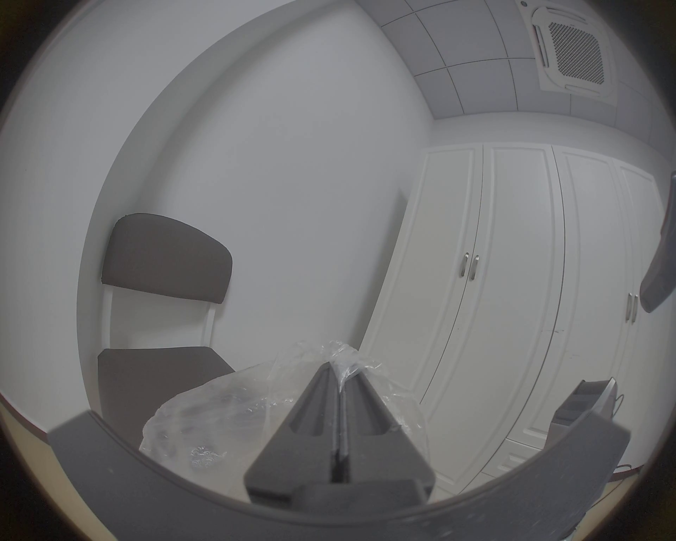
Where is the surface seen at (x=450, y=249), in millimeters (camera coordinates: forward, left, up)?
(753, -519, 100)

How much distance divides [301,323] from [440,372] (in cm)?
68.3

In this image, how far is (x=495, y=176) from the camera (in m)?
0.661

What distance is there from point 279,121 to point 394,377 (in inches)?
48.20

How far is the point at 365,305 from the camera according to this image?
1244mm

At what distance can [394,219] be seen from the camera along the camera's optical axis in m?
1.282

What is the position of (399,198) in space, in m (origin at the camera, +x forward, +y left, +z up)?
(1.282, -0.469, 0.547)

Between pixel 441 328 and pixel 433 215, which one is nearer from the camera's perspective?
pixel 441 328

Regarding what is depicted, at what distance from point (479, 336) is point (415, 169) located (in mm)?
1381

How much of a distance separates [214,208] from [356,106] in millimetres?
963

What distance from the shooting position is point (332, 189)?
86.1 cm

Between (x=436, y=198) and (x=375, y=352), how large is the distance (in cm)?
86.1

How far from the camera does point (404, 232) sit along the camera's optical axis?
94.4 cm

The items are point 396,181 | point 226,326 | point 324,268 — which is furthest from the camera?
point 396,181

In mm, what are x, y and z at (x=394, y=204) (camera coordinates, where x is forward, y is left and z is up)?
(1250, -410, 481)

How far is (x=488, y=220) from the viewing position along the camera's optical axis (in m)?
0.655

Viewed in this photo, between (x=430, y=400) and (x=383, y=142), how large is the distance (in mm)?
1483

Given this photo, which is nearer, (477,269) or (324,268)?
(477,269)

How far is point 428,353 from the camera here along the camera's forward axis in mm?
695

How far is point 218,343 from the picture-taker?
62.0 centimetres

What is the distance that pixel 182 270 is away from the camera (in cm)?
41.7

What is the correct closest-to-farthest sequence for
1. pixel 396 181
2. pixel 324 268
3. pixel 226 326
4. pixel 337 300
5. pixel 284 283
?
pixel 226 326 → pixel 284 283 → pixel 324 268 → pixel 337 300 → pixel 396 181

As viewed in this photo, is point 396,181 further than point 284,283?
Yes
